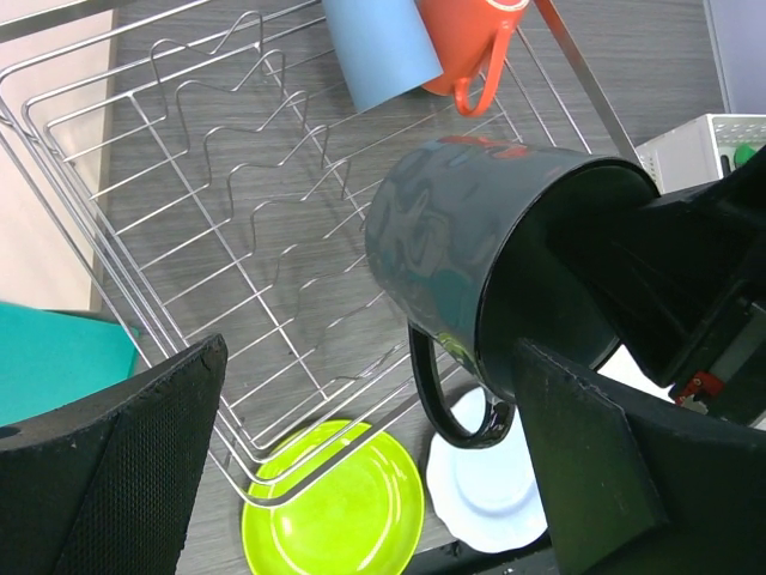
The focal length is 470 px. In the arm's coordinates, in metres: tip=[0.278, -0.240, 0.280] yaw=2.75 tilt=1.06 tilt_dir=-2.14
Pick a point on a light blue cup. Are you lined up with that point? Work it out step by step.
Light blue cup: pixel (384, 48)
Where the gripper would land if lowered vertically: (281, 358)
Offset right in the picture ≈ 0.057 m
Offset up in the picture ≈ 0.227 m
Picture right, in the arm's axes = (cos(yaw), sin(yaw)) = (cos(2.75), sin(2.75)) = (-0.924, 0.382)
Picture up, in the arm's axes = (-sin(yaw), cos(yaw)) = (-0.382, -0.924)
Move = offset right · picture right + offset up · picture up = 0.057 · (-0.924, 0.382) + 0.227 · (-0.382, -0.924) = (-0.139, -0.188) m
Target = tip + move = (0.278, -0.240) + (-0.139, -0.188) = (0.139, -0.428) m
Distance to move = √((-0.139)² + (-0.188)²) = 0.234 m
Lined up (within 0.02 m)? 0.234 ≥ 0.02, so no
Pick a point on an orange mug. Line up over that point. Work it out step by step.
Orange mug: pixel (469, 30)
Where the gripper would land if lowered vertically: (281, 358)
Offset right in the picture ≈ 0.123 m
Offset up in the picture ≈ 0.251 m
Picture right, in the arm's axes = (cos(yaw), sin(yaw)) = (cos(2.75), sin(2.75)) = (-0.924, 0.382)
Picture up, in the arm's axes = (-sin(yaw), cos(yaw)) = (-0.382, -0.924)
Move = offset right · picture right + offset up · picture up = 0.123 · (-0.924, 0.382) + 0.251 · (-0.382, -0.924) = (-0.210, -0.185) m
Target = tip + move = (0.278, -0.240) + (-0.210, -0.185) = (0.068, -0.425) m
Distance to move = √((-0.210)² + (-0.185)²) = 0.280 m
Lined up to begin with (within 0.02 m)? 0.280 ≥ 0.02, so no
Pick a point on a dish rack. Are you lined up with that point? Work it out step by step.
Dish rack: pixel (224, 144)
Where the gripper would land if lowered vertically: (281, 358)
Offset right in the picture ≈ -0.054 m
Offset up in the picture ≈ 0.181 m
Picture right, in the arm's axes = (cos(yaw), sin(yaw)) = (cos(2.75), sin(2.75)) = (-0.924, 0.382)
Picture up, in the arm's axes = (-sin(yaw), cos(yaw)) = (-0.382, -0.924)
Move = offset right · picture right + offset up · picture up = -0.054 · (-0.924, 0.382) + 0.181 · (-0.382, -0.924) = (-0.019, -0.188) m
Target = tip + move = (0.278, -0.240) + (-0.019, -0.188) = (0.259, -0.428) m
Distance to move = √((-0.019)² + (-0.188)²) = 0.189 m
Lined up (within 0.02 m)? 0.189 ≥ 0.02, so no
